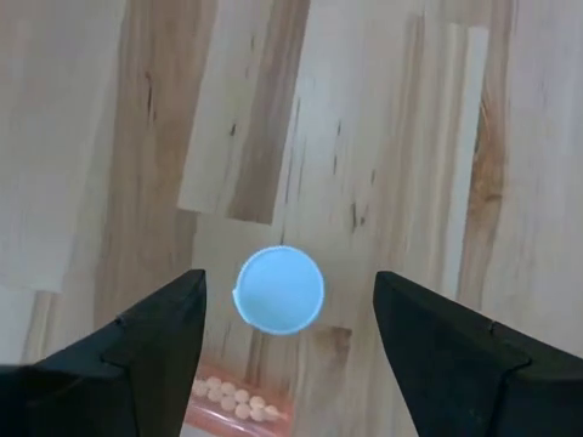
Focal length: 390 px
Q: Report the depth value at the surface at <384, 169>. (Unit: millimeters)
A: 189mm.
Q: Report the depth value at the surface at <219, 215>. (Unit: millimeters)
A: 181mm.
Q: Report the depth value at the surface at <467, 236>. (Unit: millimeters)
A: 189mm.
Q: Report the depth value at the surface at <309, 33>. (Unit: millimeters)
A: 193mm.
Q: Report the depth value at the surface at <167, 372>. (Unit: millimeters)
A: 71mm.
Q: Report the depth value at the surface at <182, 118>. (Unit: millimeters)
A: 184mm.
